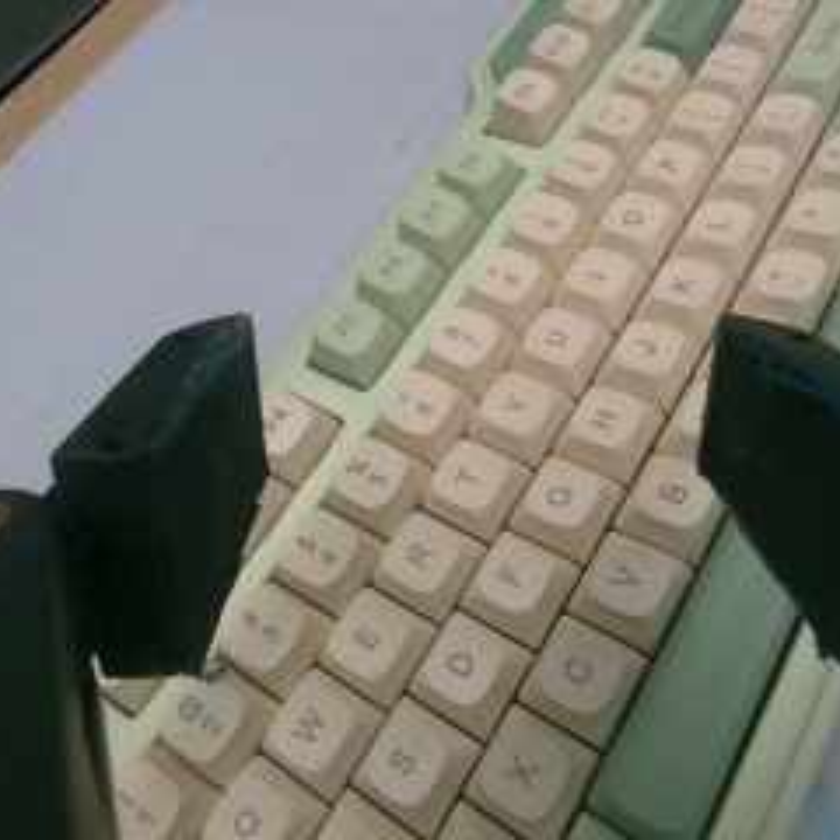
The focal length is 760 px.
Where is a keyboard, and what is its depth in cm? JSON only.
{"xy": [519, 663], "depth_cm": 13.9}
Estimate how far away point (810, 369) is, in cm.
8.9
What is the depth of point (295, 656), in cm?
14.6
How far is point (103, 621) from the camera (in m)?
0.078
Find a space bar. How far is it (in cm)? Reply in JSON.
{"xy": [673, 750], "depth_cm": 12.3}
